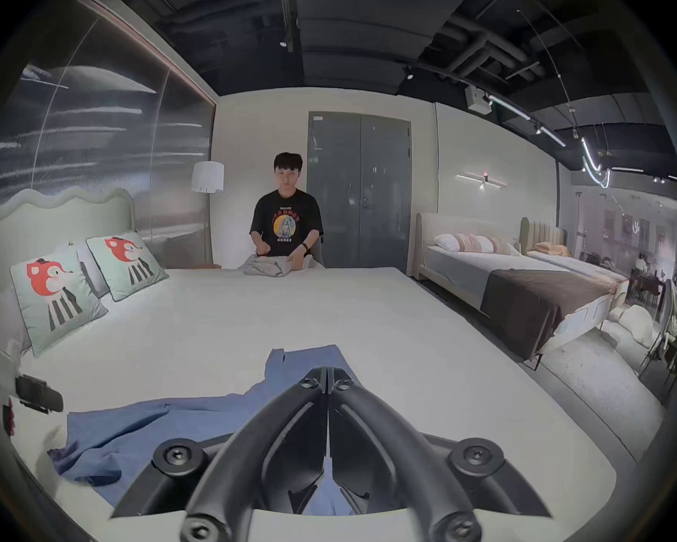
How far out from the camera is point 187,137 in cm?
177.2

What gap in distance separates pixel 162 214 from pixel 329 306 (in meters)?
1.981

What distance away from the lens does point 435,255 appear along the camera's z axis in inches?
97.40

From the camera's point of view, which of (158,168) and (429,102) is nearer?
(158,168)

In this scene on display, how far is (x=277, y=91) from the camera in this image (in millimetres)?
2252

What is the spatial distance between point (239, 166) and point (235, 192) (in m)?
0.361

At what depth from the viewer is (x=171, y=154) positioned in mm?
1546

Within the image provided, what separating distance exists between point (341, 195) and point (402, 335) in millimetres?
2456

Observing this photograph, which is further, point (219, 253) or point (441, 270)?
point (219, 253)

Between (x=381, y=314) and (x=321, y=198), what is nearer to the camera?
(x=381, y=314)

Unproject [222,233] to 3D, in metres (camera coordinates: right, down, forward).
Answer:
(-1.586, -0.519, 2.615)

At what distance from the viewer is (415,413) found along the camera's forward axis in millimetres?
311

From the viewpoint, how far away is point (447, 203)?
2.843 metres

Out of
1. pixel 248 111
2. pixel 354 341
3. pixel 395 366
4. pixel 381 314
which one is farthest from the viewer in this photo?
pixel 248 111

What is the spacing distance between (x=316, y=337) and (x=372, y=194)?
8.421 ft

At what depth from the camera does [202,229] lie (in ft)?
7.734

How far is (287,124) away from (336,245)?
5.989 feet

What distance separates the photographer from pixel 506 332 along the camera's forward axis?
1207 mm

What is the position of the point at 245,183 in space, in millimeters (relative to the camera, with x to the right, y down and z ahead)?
(-1234, -1174, 2530)

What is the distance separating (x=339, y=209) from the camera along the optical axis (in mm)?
2770

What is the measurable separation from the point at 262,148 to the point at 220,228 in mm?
1220

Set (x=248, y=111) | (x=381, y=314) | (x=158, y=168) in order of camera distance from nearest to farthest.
(x=381, y=314), (x=158, y=168), (x=248, y=111)

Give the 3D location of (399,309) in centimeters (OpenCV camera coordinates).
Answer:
(21.9, 13.9, 74.2)
